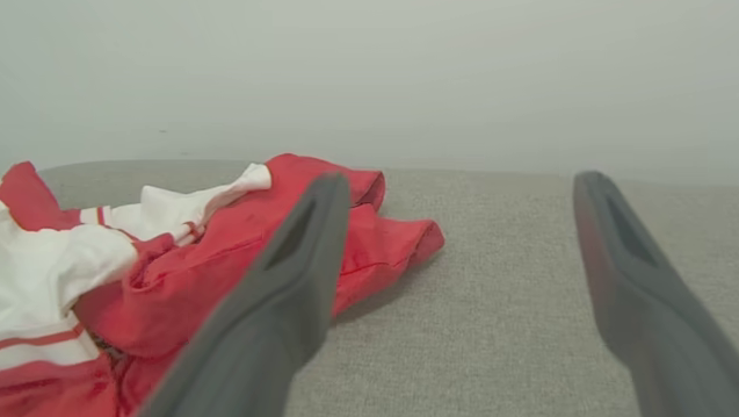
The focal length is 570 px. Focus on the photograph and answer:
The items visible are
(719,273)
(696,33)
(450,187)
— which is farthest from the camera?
(696,33)

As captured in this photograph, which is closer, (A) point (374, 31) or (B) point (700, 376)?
(B) point (700, 376)

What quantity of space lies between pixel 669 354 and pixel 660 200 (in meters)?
0.397

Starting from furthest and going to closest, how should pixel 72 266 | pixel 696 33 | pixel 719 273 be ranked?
pixel 696 33 > pixel 719 273 > pixel 72 266

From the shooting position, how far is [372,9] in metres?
0.601

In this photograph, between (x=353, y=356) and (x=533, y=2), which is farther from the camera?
(x=533, y=2)

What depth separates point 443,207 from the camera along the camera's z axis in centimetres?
41.9

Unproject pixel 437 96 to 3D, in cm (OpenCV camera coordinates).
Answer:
(7.7, -12.8, 63.7)

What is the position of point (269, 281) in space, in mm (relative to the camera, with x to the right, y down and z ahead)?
(-14, 10, 85)

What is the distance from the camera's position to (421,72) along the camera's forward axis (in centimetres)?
62.6

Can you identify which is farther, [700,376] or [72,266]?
[72,266]

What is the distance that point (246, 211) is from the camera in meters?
0.313

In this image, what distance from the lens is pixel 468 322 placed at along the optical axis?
30.7cm

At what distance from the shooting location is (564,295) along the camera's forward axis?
1.044 ft

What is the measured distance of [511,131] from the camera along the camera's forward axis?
64.2cm

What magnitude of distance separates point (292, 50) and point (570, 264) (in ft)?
1.391

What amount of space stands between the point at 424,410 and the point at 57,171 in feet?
1.382

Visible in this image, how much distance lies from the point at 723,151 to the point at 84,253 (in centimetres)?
63.5

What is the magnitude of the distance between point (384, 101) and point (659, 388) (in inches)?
23.96

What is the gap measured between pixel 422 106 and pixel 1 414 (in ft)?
1.564

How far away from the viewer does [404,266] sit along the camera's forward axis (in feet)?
1.047

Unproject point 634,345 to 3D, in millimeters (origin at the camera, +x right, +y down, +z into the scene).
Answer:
(35, 18, 71)

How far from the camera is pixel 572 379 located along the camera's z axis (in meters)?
0.268
